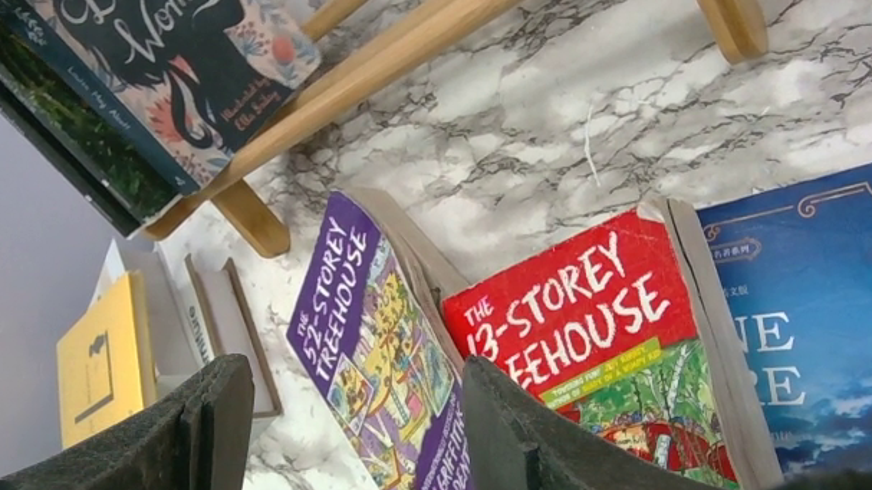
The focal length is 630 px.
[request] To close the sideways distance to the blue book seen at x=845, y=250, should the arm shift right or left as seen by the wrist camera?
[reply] right
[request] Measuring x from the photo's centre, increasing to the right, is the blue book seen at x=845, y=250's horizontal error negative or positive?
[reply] positive
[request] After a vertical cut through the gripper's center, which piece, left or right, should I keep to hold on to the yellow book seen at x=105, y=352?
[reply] left
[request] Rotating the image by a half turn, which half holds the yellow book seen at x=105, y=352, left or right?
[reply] right
